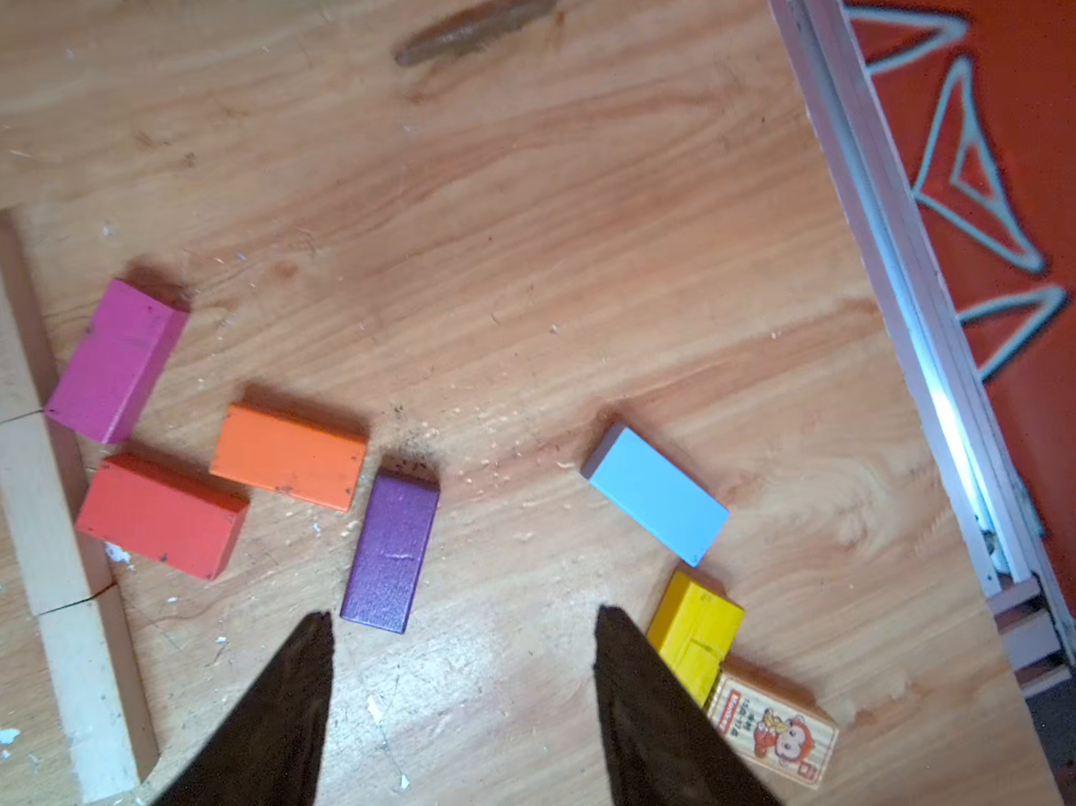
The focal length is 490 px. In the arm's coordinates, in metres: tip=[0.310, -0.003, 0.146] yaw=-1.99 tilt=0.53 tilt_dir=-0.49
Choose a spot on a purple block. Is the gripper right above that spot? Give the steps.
Purple block: pixel (95, 403)
Where the gripper would land: (457, 494)
Error right in the picture ≈ -0.154 m
Error up in the picture ≈ 0.038 m
Picture right, in the arm's axes = (cos(yaw), sin(yaw)) = (cos(-1.99), sin(-1.99)) = (-0.407, -0.913)
Picture up, in the arm's axes = (-sin(yaw), cos(yaw)) = (0.913, -0.407)
Move = error right × picture right + error up × picture up = -0.154 × (-0.407, -0.913) + 0.038 × (0.913, -0.407) = (0.097, 0.125) m
Goal = tip + move = (0.310, -0.003) + (0.097, 0.125) = (0.407, 0.122) m
Distance to move = √(0.097² + 0.125²) = 0.158 m
Lined up (within 0.02 m)? 0.158 ≥ 0.02, so no
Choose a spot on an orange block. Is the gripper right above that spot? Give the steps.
Orange block: pixel (275, 452)
Where the gripper would land: (457, 494)
Error right in the picture ≈ -0.080 m
Error up in the picture ≈ 0.019 m
Picture right, in the arm's axes = (cos(yaw), sin(yaw)) = (cos(-1.99), sin(-1.99)) = (-0.407, -0.913)
Picture up, in the arm's axes = (-sin(yaw), cos(yaw)) = (0.913, -0.407)
Move = error right × picture right + error up × picture up = -0.080 × (-0.407, -0.913) + 0.019 × (0.913, -0.407) = (0.050, 0.065) m
Goal = tip + move = (0.310, -0.003) + (0.050, 0.065) = (0.360, 0.062) m
Distance to move = √(0.050² + 0.065²) = 0.082 m
Lined up (within 0.02 m)? 0.082 ≥ 0.02, so no
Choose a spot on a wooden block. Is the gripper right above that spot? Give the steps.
Wooden block: pixel (148, 510)
Where the gripper would land: (457, 494)
Error right in the picture ≈ -0.131 m
Error up in the picture ≈ -0.004 m
Picture right, in the arm's axes = (cos(yaw), sin(yaw)) = (cos(-1.99), sin(-1.99)) = (-0.407, -0.913)
Picture up, in the arm's axes = (-sin(yaw), cos(yaw)) = (0.913, -0.407)
Move = error right × picture right + error up × picture up = -0.131 × (-0.407, -0.913) + (-0.004) × (0.913, -0.407) = (0.050, 0.121) m
Goal = tip + move = (0.310, -0.003) + (0.050, 0.121) = (0.360, 0.118) m
Distance to move = √(0.050² + 0.121²) = 0.131 m
Lined up (within 0.02 m)? 0.131 ≥ 0.02, so no
